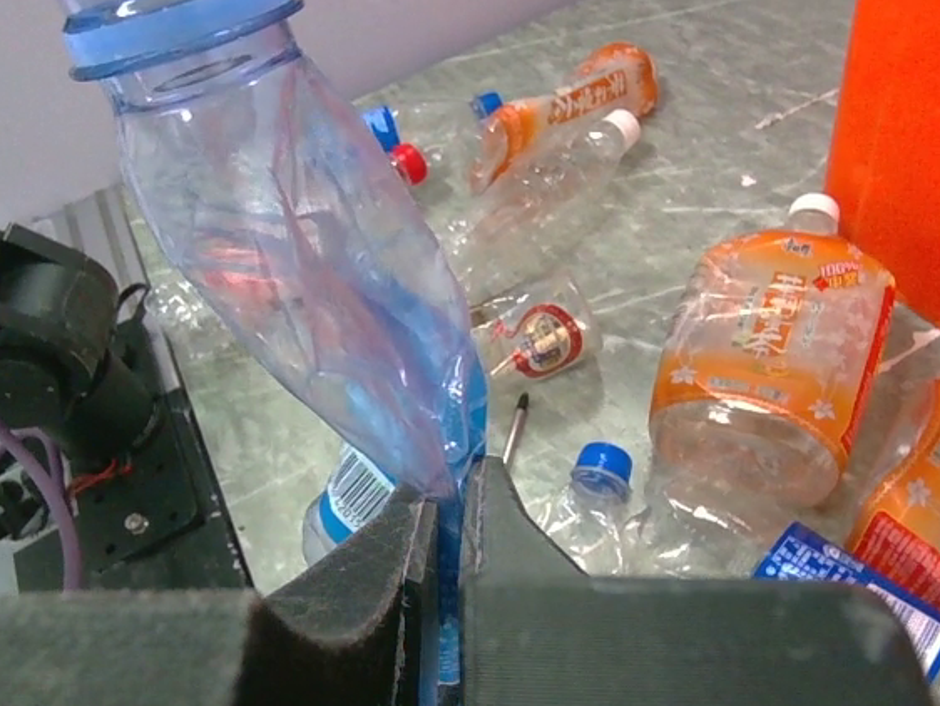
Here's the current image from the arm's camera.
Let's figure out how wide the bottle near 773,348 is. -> 10.4 cm.
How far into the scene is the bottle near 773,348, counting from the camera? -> 36.7 cm.
